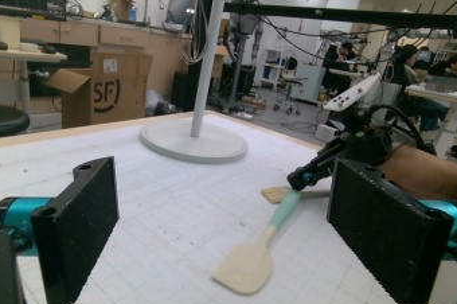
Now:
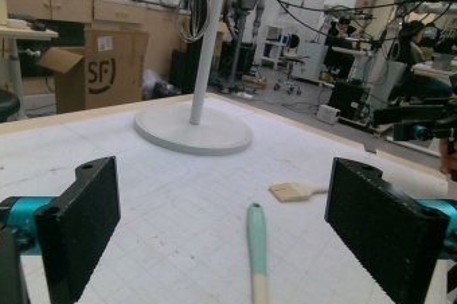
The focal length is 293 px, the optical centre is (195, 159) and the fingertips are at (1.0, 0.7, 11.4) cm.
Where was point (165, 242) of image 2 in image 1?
[169, 231]
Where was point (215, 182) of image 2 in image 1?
[213, 185]
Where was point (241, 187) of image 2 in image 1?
[235, 190]
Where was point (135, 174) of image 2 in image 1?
[141, 177]
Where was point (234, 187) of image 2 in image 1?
[229, 190]
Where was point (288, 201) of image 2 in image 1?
[278, 202]
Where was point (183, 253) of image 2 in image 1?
[184, 240]
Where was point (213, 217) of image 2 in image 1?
[210, 213]
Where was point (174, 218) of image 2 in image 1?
[176, 213]
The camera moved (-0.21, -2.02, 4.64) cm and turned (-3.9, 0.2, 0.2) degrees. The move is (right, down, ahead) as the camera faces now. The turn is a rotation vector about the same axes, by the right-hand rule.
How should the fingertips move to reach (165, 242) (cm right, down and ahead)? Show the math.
Match in image 1: (169, 231)
Lens distortion: small
With the camera's turn undone = (169, 231) rotated by (3.9, -0.2, -0.2) degrees = (169, 210)
Shift in y = 210 - 242 = -32 px
Pixels from centre = 210 - 159 = 51 px
Depth = (focal length · move down - pixels from centre · move ahead) / shift = (293 · (-2.02) - 51 · 4.64) / (-32) = (-591.86 - 236.64) / (-32) = -828.5 / (-32) = 25.9 cm
Right of the camera = (x - centre x) · depth / focal length = (165 - 195) · 25.9 / 293 = -2.7 cm
Down from the camera = (y - centre y) · depth / focal length = (242 - 159) · 25.9 / 293 = 7.3 cm
From the fingertips = (right, down, depth) - fingertips = (-2.7, 7.3, 25.9) - (1.0, 0.7, 11.4) = (-3.7, 6.6, 14.5) cm
Between the fingers? no
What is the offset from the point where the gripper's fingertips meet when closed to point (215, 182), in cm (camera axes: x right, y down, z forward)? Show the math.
Match in image 1: (213, 185)
Lens distortion: small
With the camera's turn undone = (213, 185) rotated by (3.9, -0.2, -0.2) degrees = (212, 165)
Shift in y = 165 - 182 = -17 px
Pixels from centre = 165 - 159 = 6 px
Depth = (focal length · move down - pixels from centre · move ahead) / shift = (293 · (-2.02) - 6 · 4.64) / (-17) = (-591.86 - 27.84) / (-17) = -619.7 / (-17) = 36.5 cm
Right of the camera = (x - centre x) · depth / focal length = (215 - 195) · 36.5 / 293 = 2.5 cm
Down from the camera = (y - centre y) · depth / focal length = (182 - 159) · 36.5 / 293 = 2.9 cm
From the fingertips = (right, down, depth) - fingertips = (2.5, 2.9, 36.5) - (1.0, 0.7, 11.4) = (1.5, 2.2, 25.1) cm
Between the fingers? no
